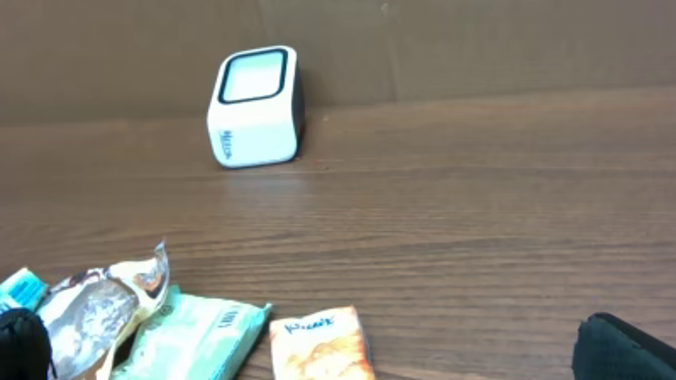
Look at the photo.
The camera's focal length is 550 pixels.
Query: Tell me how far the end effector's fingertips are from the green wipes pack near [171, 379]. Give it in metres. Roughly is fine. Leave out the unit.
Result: 0.24
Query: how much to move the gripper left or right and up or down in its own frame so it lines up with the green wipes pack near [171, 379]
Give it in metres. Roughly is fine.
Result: 0.08 left / 0.18 down
